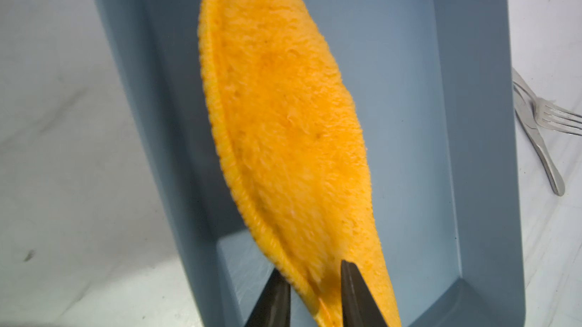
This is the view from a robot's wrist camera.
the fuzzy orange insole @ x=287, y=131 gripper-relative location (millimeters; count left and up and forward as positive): [+8, +48, +23]
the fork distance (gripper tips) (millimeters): 337
